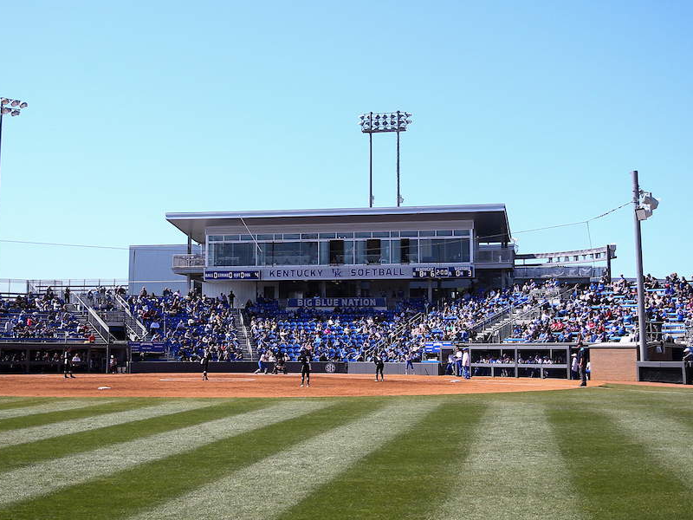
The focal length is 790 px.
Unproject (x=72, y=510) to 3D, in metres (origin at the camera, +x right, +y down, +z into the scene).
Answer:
(-2.86, 2.61, 8.25)

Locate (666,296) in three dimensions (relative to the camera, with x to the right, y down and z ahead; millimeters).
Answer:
(18477, 2128, 45318)

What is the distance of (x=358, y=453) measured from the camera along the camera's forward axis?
11.8 meters

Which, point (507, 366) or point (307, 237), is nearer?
point (507, 366)

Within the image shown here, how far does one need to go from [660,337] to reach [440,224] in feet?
87.2

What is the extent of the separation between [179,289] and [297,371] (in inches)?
1003

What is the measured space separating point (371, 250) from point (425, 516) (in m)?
55.2

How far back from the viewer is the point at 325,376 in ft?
151

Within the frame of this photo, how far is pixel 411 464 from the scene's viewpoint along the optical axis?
1086cm

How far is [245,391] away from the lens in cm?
2979

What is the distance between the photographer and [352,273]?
62.6 meters

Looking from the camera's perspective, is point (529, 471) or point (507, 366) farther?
point (507, 366)

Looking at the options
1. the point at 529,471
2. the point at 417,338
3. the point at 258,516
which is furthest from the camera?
the point at 417,338

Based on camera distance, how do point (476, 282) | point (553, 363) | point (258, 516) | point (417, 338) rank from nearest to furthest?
point (258, 516) < point (553, 363) < point (417, 338) < point (476, 282)

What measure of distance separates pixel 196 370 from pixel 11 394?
83.0ft

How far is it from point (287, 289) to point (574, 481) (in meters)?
57.9

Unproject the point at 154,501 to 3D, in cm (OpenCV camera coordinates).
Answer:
(-209, 264, 863)

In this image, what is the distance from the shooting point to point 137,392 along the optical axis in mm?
28122

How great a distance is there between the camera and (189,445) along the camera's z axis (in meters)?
12.9

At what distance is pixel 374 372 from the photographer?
50172 millimetres

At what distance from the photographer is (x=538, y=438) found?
43.2 feet

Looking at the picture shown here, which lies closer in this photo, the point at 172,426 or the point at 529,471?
the point at 529,471

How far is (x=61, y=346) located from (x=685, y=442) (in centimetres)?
4481
